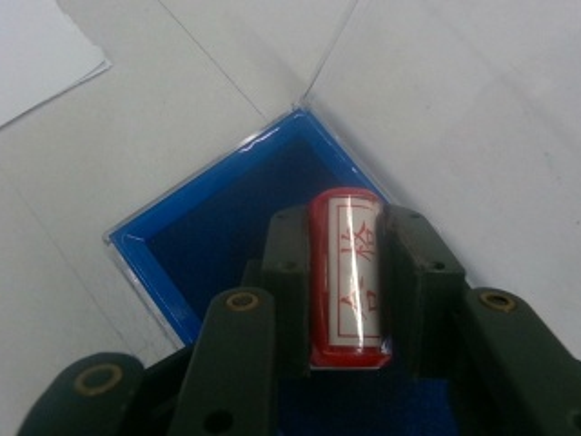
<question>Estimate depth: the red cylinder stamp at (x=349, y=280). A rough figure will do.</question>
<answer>9 cm</answer>
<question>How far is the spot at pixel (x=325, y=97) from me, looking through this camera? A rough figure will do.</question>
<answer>17 cm</answer>
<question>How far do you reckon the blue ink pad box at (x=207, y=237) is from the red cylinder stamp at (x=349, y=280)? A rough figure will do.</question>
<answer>6 cm</answer>
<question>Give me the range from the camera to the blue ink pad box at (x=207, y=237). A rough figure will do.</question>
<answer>13 cm</answer>
